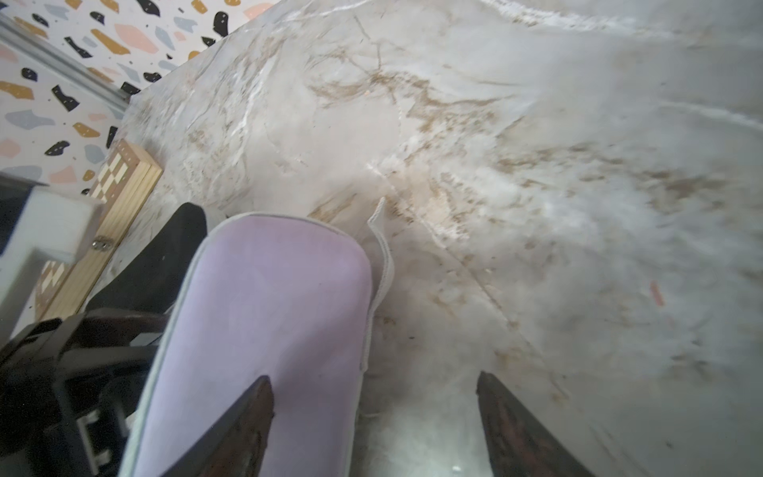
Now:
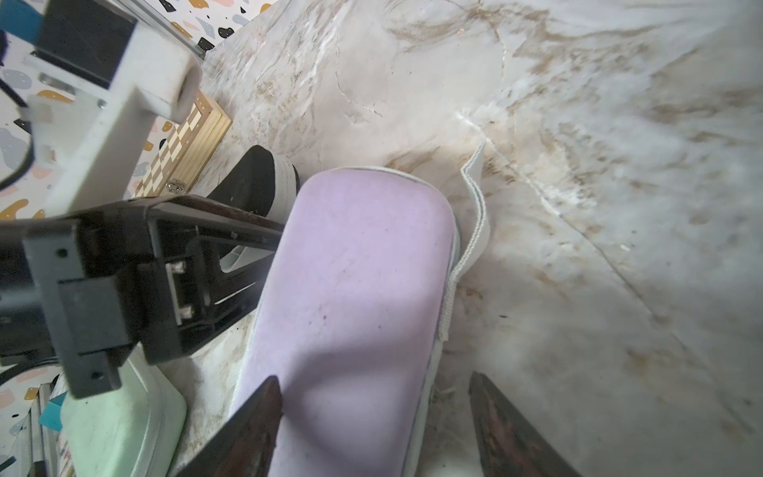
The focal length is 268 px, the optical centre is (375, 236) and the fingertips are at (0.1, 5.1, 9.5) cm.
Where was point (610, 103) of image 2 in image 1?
[473, 157]
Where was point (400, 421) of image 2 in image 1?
[333, 451]
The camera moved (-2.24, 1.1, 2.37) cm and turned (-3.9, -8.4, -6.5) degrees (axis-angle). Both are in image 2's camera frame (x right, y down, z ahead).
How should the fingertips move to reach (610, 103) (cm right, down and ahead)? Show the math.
In image 1: (473, 157)
Lens distortion: small
With the camera's turn undone = (473, 157) rotated by (3.9, 8.4, 6.5) degrees = (534, 145)
Parallax in x = 534 - 610 = -76 px
Pixels from centre = 534 - 375 = 159 px
Depth = (focal length × move right - pixels from centre × move ahead) / parallax = (268 × (-2.24) - 159 × 2.37) / (-76) = (-600.32 - 376.83) / (-76) = -977.15 / (-76) = 12.9 cm
Right of the camera ≈ 11.4 cm
Down from the camera ≈ -6.0 cm
Offset = (right, down, depth) - fingertips = (11.4, -6.0, 12.9) - (0.1, 5.1, 9.5) = (11.3, -11.1, 3.4) cm
Would the fingertips close on that exact spot? no
